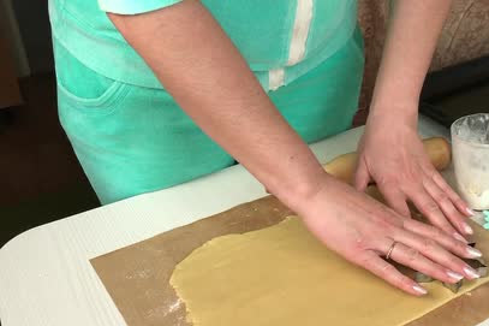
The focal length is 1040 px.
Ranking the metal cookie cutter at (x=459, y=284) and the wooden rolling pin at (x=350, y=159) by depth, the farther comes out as the wooden rolling pin.
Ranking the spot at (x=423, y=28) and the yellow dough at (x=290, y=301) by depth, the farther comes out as the spot at (x=423, y=28).
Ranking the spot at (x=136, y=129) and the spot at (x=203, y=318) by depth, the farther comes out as the spot at (x=136, y=129).
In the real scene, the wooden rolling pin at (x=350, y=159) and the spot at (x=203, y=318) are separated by 28.0 cm, point to point.
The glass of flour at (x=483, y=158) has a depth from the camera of 107.6 cm.
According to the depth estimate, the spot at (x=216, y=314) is 96.1 cm from the camera.
